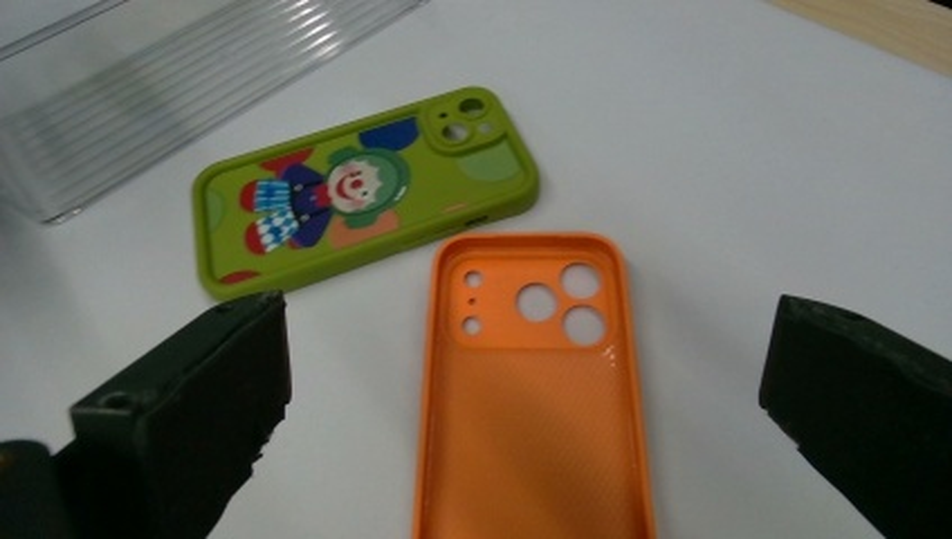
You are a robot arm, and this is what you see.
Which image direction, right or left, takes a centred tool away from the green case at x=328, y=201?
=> right
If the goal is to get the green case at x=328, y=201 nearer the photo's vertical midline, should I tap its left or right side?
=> left
